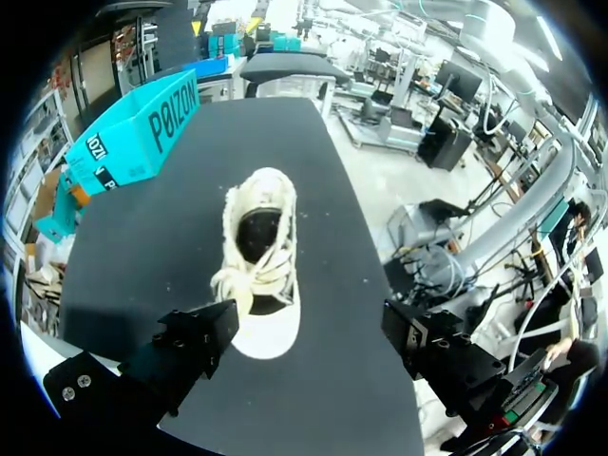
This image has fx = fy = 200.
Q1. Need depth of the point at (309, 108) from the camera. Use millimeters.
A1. About 586mm

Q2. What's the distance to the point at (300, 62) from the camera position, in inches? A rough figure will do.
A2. About 46in

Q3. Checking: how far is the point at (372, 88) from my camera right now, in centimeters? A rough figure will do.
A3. About 243cm

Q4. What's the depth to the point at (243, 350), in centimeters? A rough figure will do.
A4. About 17cm

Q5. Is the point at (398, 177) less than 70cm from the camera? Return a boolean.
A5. False

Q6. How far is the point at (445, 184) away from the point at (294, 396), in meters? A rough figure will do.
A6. About 2.34m

